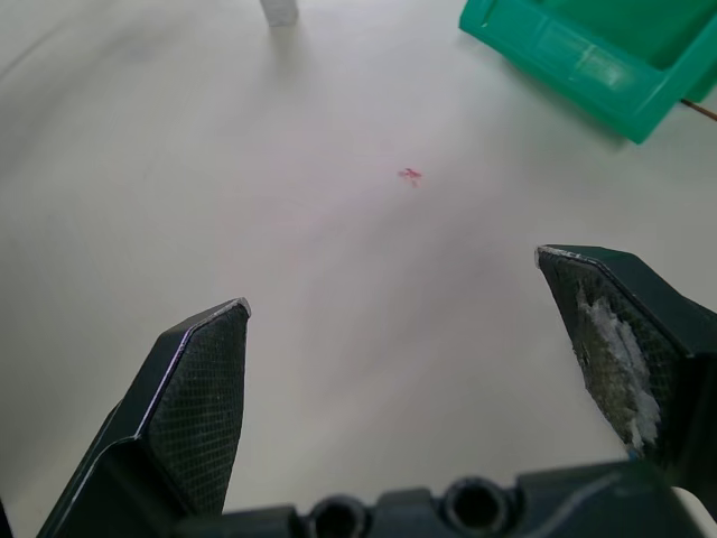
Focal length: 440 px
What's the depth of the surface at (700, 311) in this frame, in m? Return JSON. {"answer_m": 0.063}
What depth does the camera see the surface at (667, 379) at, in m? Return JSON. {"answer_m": 0.061}
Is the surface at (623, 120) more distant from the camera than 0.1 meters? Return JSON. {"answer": true}
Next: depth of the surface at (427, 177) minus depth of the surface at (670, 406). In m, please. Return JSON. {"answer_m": 0.165}
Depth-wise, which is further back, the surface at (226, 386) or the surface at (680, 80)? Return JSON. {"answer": "surface at (680, 80)"}
